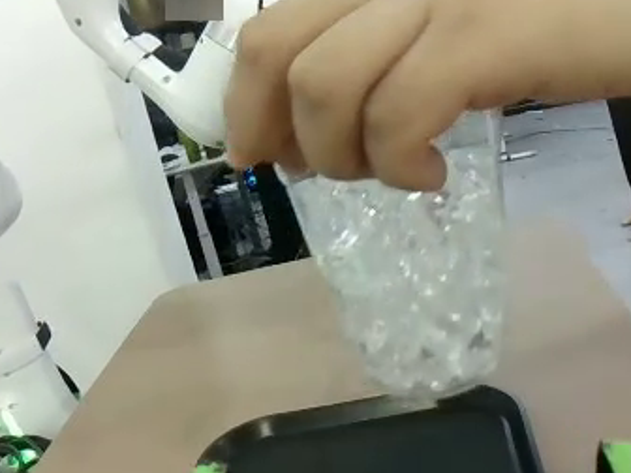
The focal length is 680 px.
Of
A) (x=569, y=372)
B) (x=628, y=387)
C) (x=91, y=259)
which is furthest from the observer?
(x=91, y=259)

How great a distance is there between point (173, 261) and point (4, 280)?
4.109 ft

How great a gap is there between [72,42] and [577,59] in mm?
1800

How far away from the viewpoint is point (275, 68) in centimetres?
19.1

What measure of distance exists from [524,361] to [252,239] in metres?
3.348

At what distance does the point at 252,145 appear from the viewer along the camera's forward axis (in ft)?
0.680

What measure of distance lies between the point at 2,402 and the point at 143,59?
1.547 feet

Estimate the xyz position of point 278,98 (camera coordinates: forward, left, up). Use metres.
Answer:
(0.197, 0.011, 0.041)

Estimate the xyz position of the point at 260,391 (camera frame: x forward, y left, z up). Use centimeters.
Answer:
(63.5, 5.5, -14.9)

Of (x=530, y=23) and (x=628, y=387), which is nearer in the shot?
(x=530, y=23)

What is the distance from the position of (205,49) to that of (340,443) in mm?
421

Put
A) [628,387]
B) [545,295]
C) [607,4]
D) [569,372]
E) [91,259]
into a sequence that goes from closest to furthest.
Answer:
[607,4]
[628,387]
[569,372]
[545,295]
[91,259]

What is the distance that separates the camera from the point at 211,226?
3722 millimetres

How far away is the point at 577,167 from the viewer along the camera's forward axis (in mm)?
3986

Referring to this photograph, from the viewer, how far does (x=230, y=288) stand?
3.036ft

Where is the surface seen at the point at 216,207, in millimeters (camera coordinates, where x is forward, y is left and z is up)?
(3764, 558, 165)

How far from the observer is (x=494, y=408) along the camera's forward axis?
50.1cm

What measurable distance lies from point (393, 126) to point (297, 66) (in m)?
0.031

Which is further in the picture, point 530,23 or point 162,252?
point 162,252

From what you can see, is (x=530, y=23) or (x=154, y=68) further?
(x=154, y=68)

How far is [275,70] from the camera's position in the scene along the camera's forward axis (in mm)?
191

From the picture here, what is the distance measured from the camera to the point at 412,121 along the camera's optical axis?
17.3cm

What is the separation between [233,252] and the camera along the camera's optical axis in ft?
12.671
